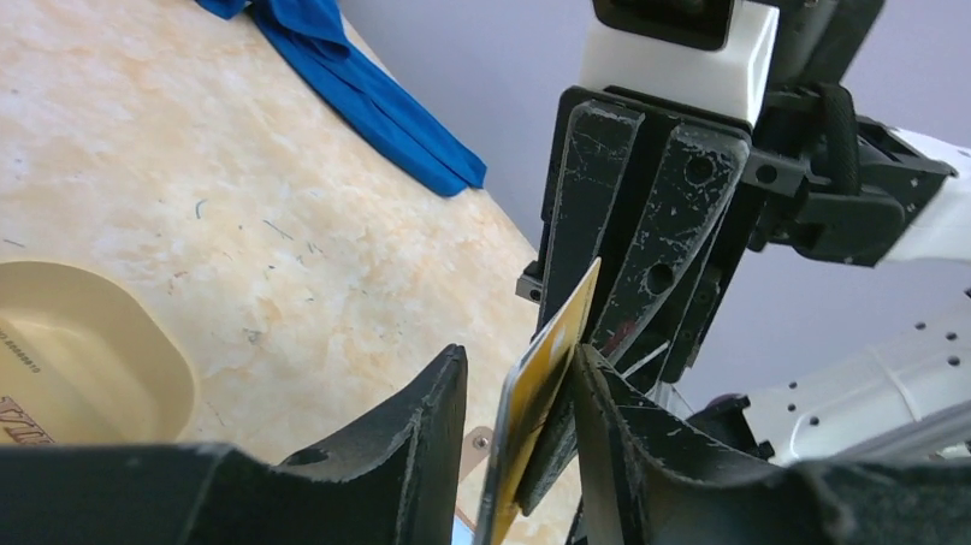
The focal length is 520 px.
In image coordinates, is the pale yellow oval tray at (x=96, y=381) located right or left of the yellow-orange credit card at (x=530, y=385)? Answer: Left.
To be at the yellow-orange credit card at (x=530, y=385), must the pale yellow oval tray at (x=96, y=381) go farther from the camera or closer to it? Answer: Closer.
